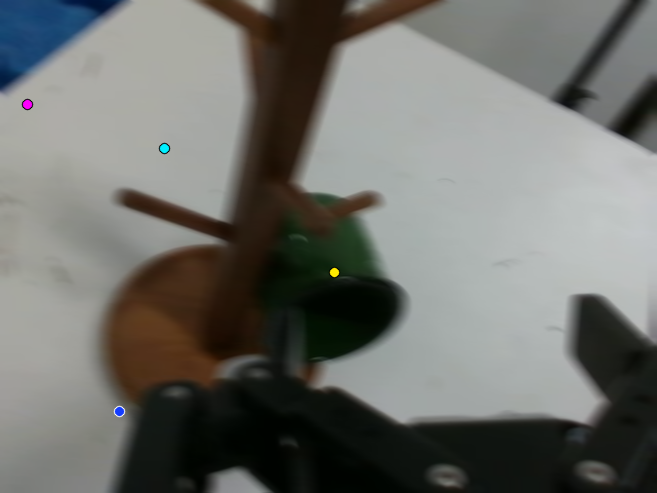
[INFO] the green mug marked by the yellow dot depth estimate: 34 centimeters
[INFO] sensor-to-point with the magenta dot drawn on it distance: 52 centimeters
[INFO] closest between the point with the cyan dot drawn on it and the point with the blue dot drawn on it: the point with the blue dot drawn on it
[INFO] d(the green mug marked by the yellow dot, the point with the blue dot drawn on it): 18 centimeters
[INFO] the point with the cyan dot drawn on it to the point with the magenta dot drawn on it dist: 12 centimeters
